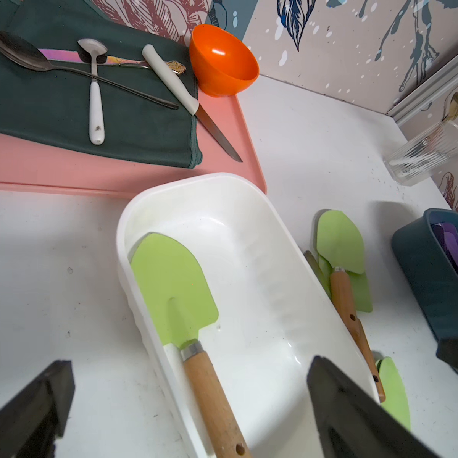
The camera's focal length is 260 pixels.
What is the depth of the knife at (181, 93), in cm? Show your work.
Actual size ≈ 20.0 cm
Edge pixels: (143, 47), (239, 162)
Size in pixels = sqrt((239 - 143)^2 + (162 - 47)^2) = 150 px
Depth = focal length * actual size / size in pixels = 260 * 20.0 / 150 = 34.7 cm
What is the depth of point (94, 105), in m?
0.29
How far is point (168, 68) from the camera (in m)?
0.36
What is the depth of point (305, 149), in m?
0.47
